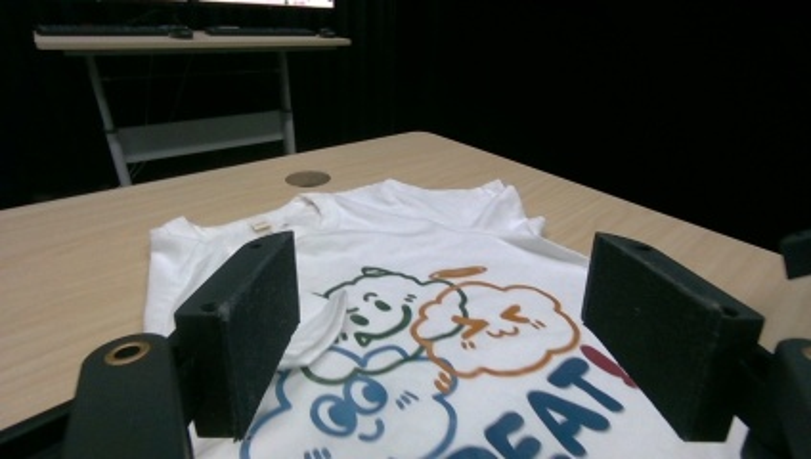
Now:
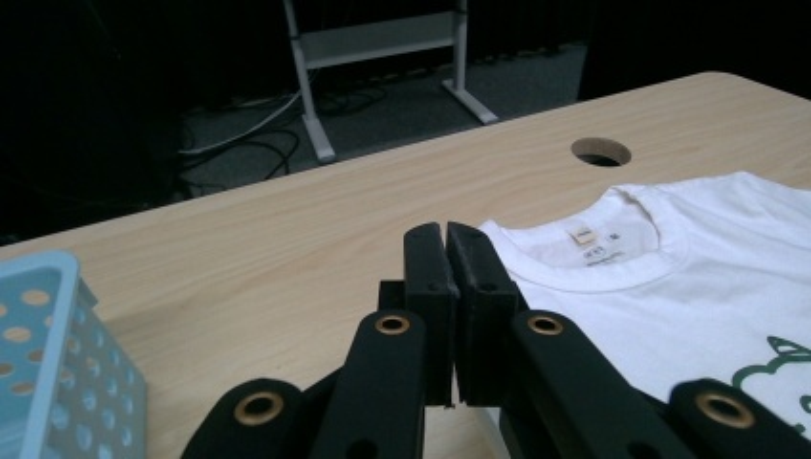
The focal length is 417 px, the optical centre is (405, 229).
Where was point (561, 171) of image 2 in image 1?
[270, 191]
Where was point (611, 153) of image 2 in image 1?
[315, 179]
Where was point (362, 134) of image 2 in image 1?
hidden
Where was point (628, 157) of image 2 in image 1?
[327, 180]
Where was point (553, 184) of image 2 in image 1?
[258, 199]
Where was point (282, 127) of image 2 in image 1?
hidden
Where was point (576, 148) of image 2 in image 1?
[290, 177]
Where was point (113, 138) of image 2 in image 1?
out of view
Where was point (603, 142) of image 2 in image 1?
[312, 172]
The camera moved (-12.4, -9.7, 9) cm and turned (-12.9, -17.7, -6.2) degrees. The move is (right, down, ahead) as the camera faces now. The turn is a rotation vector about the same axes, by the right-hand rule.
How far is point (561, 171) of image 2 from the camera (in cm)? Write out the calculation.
Match in image 1: (270, 191)
Lens distortion: small
Without the rotation = (270, 191) rotated by (12.9, 17.7, 6.2) degrees = (410, 89)
Shift in x = 410 - 561 = -151 px
Pixels from centre = 410 - 405 = 5 px
Depth = (focal length * move right - pixels from centre * move ahead) / shift = (417 * (-12.4) - 5 * 9) / (-151) = (-5170.8 - 45) / (-151) = -5215.8 / (-151) = 34.5 cm
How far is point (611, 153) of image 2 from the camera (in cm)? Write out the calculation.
Match in image 1: (315, 179)
Lens distortion: small
Without the rotation = (315, 179) rotated by (12.9, 17.7, 6.2) degrees = (456, 78)
Shift in x = 456 - 611 = -155 px
Pixels from centre = 456 - 405 = 51 px
Depth = (focal length * move right - pixels from centre * move ahead) / shift = (417 * (-12.4) - 51 * 9) / (-155) = (-5170.8 - 459) / (-155) = -5629.8 / (-155) = 36.3 cm
